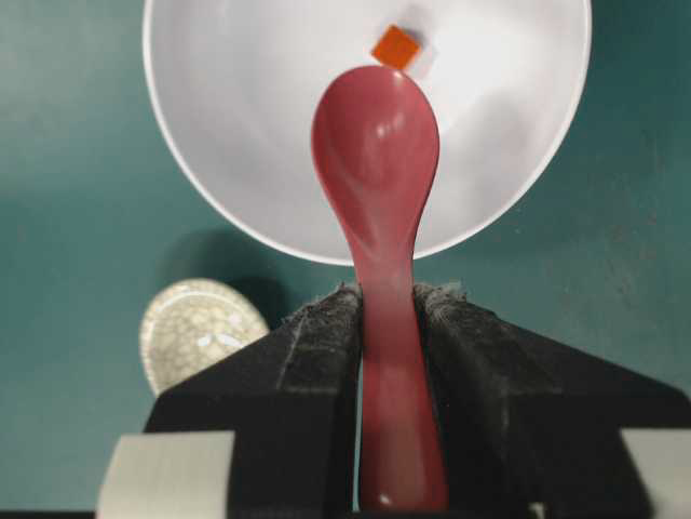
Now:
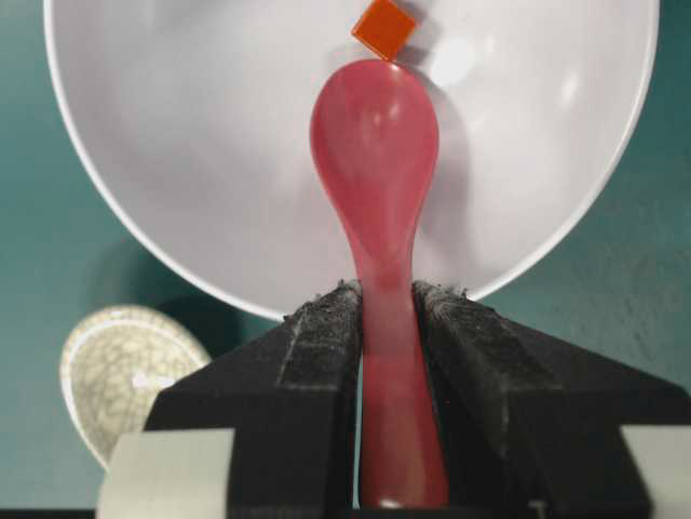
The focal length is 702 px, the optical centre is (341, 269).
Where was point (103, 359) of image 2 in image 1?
[175, 329]
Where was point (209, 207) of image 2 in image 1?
[262, 185]
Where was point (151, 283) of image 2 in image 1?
[213, 267]
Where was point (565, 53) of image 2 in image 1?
[531, 51]
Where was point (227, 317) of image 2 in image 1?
[276, 293]
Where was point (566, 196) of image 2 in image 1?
[535, 154]
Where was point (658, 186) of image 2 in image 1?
[625, 162]
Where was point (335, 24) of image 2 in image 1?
[355, 46]
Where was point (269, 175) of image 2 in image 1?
[307, 164]
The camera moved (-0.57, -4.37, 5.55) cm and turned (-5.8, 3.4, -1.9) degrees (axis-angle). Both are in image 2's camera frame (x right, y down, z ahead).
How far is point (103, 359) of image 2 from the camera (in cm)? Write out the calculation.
Match in image 1: (175, 329)
Lens distortion: small
With the camera's turn undone = (175, 329) rotated by (5.8, -3.4, 1.9) degrees = (130, 252)
Shift in y = 252 - 359 = -107 px
Pixels from centre = 252 - 269 = -17 px
Depth = (focal length * move down - pixels from centre * move ahead) / shift = (702 * (-4.37) - (-17) * 5.55) / (-107) = (-3067.74 - (-94.35)) / (-107) = -2973.39 / (-107) = 27.8 cm
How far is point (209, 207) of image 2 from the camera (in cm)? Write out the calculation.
Match in image 1: (262, 185)
Lens distortion: small
With the camera's turn undone = (262, 185) rotated by (5.8, -3.4, 1.9) degrees = (222, 107)
Shift in y = 107 - 207 = -100 px
Pixels from centre = 107 - 269 = -162 px
Depth = (focal length * move down - pixels from centre * move ahead) / shift = (702 * (-4.37) - (-162) * 5.55) / (-100) = (-3067.74 - (-899.1)) / (-100) = -2168.64 / (-100) = 21.7 cm
